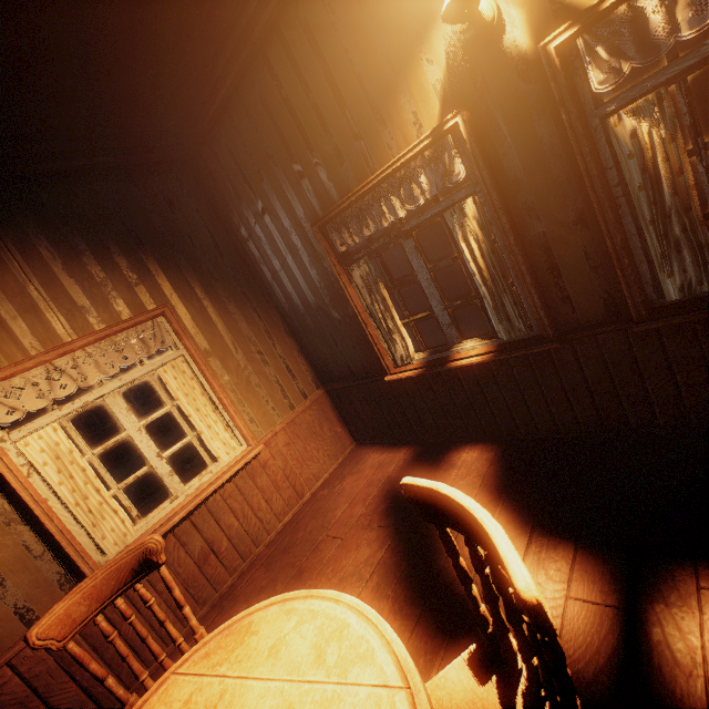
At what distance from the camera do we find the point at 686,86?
1.67 meters

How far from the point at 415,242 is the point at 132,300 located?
2.51 meters

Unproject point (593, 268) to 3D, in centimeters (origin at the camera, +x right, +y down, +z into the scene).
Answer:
(148, -53, 220)

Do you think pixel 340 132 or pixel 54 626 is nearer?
pixel 54 626

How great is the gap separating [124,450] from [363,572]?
22470 mm

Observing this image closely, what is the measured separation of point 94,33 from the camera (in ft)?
7.30

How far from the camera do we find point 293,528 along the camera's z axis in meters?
3.50

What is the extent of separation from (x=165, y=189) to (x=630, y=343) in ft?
13.7

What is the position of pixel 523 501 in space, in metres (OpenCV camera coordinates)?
(1.15, 1.00, 2.42)

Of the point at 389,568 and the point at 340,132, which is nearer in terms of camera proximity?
the point at 389,568

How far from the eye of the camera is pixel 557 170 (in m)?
2.08

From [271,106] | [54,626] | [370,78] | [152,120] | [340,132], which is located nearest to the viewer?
[54,626]

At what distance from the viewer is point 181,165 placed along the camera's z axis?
372 centimetres

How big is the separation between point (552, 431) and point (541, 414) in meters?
0.17

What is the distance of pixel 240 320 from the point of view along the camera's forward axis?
3.82m

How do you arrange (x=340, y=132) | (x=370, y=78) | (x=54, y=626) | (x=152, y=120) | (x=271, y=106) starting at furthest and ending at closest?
(x=152, y=120) > (x=271, y=106) > (x=340, y=132) > (x=370, y=78) > (x=54, y=626)

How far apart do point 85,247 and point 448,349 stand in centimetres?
319

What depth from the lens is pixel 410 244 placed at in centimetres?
284

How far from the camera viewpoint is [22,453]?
8.13 ft

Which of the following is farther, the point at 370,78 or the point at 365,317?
the point at 365,317

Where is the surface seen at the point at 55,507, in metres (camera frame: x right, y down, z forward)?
(-2.10, 1.08, 2.49)

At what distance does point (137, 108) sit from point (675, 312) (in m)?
4.20

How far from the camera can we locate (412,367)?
3320mm
